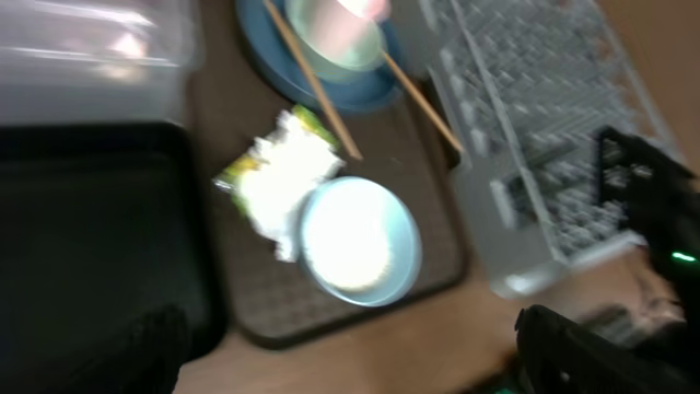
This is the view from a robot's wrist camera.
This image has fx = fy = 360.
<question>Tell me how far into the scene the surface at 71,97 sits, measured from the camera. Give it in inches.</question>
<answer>roughly 9.7 inches</answer>
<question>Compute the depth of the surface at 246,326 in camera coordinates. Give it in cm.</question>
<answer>roughly 30.1 centimetres</answer>
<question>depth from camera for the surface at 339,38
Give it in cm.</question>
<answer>roughly 39.6 centimetres</answer>
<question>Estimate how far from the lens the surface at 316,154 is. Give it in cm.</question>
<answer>roughly 36.0 centimetres</answer>
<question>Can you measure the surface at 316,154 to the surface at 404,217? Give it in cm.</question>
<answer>roughly 11.0 centimetres</answer>
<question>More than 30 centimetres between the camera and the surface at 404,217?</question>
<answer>yes</answer>
